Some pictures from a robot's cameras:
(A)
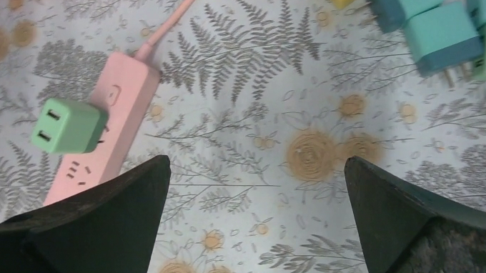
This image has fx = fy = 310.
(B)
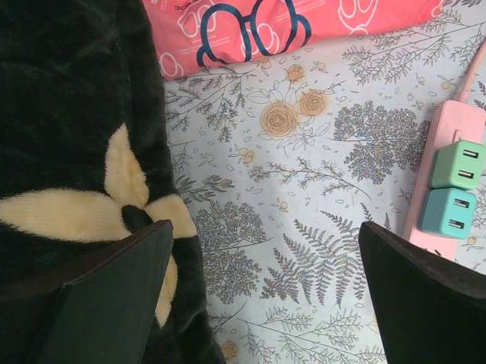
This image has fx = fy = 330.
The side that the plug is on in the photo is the right.
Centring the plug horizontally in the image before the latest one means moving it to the right.
